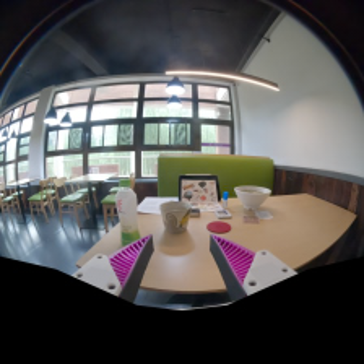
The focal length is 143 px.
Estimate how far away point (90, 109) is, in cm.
260.2
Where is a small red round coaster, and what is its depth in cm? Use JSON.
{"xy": [220, 226], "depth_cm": 49.3}
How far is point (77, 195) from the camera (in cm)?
204.1
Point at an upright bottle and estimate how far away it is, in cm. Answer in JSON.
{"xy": [127, 216], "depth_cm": 34.4}
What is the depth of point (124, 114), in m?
2.97
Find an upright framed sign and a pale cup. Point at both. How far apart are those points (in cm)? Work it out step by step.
Upright framed sign: at (199, 189), depth: about 86.6 cm
Pale cup: at (174, 218), depth: about 43.7 cm
Gap in the image plane: about 14.4 cm
Depth gap = 86.6 - 43.7 = 42.9 cm
Distance = sqrt(gap in the image plane^2 + depth gap^2) = sqrt(14.4^2 + 42.9^2) = 45.3 cm
